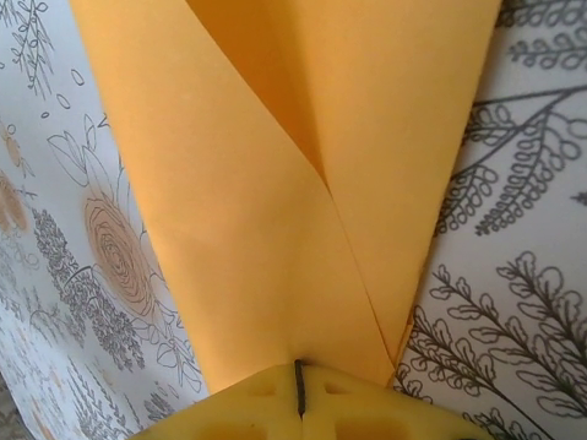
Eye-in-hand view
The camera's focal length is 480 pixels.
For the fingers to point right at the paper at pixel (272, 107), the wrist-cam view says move up.
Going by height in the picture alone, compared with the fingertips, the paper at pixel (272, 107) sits higher.
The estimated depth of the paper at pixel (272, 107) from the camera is 7 centimeters.
